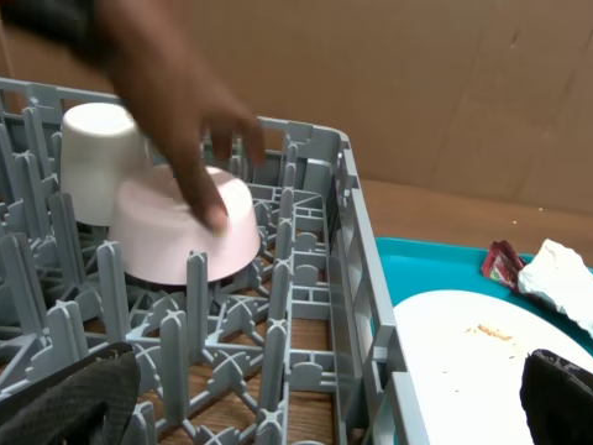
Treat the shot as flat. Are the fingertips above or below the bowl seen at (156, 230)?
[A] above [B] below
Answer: [B] below
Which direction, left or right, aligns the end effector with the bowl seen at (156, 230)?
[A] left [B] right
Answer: [A] left
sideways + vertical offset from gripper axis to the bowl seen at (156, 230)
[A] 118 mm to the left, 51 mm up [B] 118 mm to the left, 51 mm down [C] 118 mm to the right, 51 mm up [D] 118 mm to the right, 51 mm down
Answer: [B] 118 mm to the left, 51 mm down
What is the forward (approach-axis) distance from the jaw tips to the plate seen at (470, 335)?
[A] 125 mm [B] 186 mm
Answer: [B] 186 mm
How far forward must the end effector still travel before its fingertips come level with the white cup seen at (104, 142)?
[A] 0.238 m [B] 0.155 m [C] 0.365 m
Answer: [A] 0.238 m
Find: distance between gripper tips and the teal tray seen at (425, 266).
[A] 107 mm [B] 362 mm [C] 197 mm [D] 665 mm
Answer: [B] 362 mm
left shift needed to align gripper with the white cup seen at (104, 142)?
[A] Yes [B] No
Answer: [A] Yes
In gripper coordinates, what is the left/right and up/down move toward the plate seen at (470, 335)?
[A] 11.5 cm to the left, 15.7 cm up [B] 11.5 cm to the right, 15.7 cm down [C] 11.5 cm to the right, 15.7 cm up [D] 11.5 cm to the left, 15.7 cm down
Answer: [B] 11.5 cm to the right, 15.7 cm down
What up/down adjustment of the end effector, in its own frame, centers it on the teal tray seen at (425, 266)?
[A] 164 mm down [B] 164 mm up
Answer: [A] 164 mm down
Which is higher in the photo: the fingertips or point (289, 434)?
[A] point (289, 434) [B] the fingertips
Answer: [B] the fingertips
